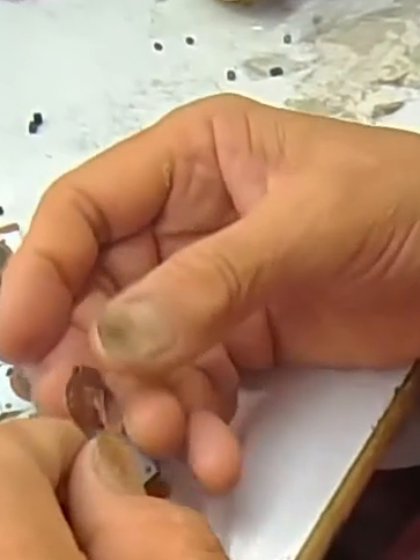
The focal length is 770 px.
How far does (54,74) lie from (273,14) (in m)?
0.126

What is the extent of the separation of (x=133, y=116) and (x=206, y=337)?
0.176m

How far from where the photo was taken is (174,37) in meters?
0.375

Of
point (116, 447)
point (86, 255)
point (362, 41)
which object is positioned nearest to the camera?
point (116, 447)

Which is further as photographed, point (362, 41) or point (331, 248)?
point (362, 41)

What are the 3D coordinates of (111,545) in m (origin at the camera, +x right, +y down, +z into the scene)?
(-0.018, 0.049, 0.143)

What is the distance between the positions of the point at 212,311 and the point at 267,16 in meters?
0.265

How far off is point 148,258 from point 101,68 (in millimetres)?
164

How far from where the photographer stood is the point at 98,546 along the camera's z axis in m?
0.145

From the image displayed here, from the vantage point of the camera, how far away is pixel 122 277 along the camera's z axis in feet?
0.701

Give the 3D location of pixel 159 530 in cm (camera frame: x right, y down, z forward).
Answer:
(-0.9, 4.6, 14.4)

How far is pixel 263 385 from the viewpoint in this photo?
0.752 ft

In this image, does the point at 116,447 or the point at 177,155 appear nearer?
the point at 116,447

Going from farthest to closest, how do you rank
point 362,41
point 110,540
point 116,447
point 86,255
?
point 362,41, point 86,255, point 116,447, point 110,540

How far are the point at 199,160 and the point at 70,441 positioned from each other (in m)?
0.083

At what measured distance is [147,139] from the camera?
20.6cm

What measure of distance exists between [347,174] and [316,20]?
0.781 feet

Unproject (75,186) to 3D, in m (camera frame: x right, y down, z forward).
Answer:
(-0.035, -0.024, 0.199)

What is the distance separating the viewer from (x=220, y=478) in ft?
0.583

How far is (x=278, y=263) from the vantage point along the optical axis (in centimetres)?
17.7

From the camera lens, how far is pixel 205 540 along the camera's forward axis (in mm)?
145

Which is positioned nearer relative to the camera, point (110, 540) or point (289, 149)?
point (110, 540)

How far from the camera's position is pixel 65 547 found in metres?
0.121
